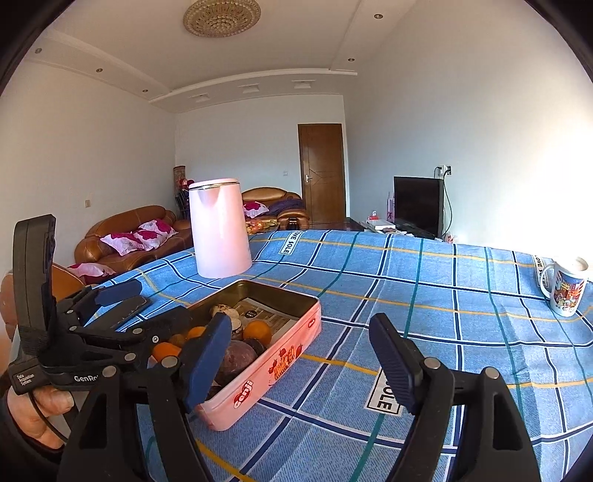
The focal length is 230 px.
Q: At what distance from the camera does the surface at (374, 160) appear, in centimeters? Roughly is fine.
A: about 291 cm
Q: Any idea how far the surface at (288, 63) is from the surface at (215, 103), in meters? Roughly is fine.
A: about 1.85 m
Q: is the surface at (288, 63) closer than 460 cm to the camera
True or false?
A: true
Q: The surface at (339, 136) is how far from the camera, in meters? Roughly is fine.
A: about 4.07 m
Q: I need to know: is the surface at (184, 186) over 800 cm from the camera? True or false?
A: false
